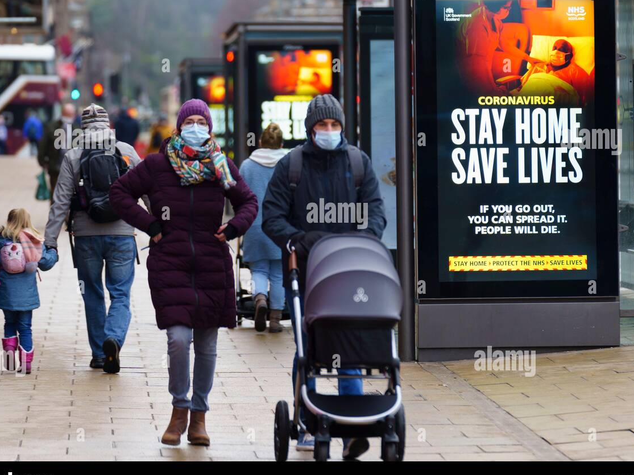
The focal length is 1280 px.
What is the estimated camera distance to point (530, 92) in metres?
8.75

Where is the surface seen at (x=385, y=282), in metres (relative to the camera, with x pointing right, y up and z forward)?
(0.30, -0.20, 5.60)

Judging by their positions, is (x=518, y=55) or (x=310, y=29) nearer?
(x=518, y=55)

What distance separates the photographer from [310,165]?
21.0ft

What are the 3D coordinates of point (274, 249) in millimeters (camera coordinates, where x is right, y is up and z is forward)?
(-345, -99, 10374)

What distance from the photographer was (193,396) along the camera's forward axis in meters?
6.51

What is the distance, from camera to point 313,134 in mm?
6326

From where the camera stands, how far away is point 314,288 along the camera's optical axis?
221 inches

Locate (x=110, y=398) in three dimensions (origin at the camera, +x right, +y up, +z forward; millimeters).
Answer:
(-1236, -963, 7667)

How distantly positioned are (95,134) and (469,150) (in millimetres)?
2526

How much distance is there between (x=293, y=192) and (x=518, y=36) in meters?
3.04

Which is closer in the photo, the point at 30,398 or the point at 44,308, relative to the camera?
the point at 30,398

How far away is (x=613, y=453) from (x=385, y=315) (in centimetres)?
143

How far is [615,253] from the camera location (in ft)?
29.0

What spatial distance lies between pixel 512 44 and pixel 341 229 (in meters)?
3.10

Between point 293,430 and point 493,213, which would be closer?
point 293,430

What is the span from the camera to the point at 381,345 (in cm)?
567

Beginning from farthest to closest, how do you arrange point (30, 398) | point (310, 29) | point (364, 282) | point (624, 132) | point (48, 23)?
1. point (48, 23)
2. point (310, 29)
3. point (624, 132)
4. point (30, 398)
5. point (364, 282)

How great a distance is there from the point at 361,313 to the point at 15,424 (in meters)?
2.35

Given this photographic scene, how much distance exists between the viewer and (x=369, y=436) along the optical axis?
5.68m

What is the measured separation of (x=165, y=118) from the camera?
76.6 ft

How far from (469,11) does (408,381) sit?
8.43 feet

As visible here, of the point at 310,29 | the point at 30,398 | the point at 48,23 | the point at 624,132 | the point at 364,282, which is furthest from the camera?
the point at 48,23
